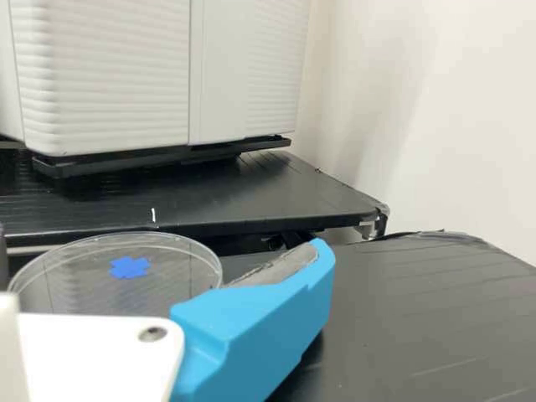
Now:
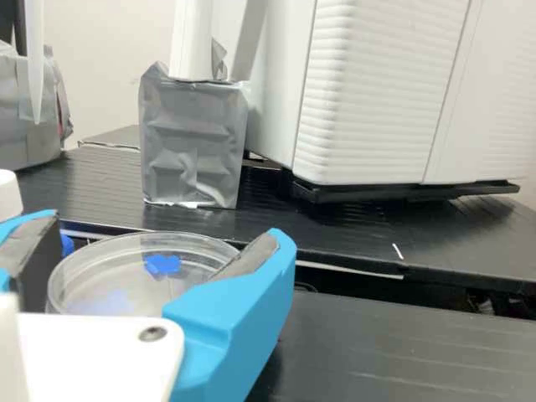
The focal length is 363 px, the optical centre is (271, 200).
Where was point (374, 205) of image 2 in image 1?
[151, 173]
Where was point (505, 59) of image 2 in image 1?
[244, 17]
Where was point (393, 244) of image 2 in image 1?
[152, 209]
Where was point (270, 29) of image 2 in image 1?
out of view
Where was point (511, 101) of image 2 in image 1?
[261, 59]
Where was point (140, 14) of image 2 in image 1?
out of view
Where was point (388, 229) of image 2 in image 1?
[156, 195]
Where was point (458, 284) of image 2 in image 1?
[211, 234]
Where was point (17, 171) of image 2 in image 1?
out of view
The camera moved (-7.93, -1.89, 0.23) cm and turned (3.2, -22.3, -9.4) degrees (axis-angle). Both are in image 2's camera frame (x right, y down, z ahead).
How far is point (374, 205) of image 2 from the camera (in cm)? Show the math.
In image 1: (151, 173)
Lens distortion: small
Corrected for the turn = (151, 173) rotated by (-3.2, 22.3, 9.4) degrees = (300, 187)
Parallax in x = 300 − 374 = -74 px
Pixels from centre = 300 − 271 = 29 px
Depth = (focal length × move right − pixels from centre × move ahead) / parallax = (363 × (-7.93) − 29 × 0.23) / (-74) = (-2878.59 − 6.67) / (-74) = -2885.26 / (-74) = 39.0 cm
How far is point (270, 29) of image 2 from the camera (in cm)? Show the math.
In image 1: out of view, so can't triangulate
Estimated depth ≈ 36.0 cm
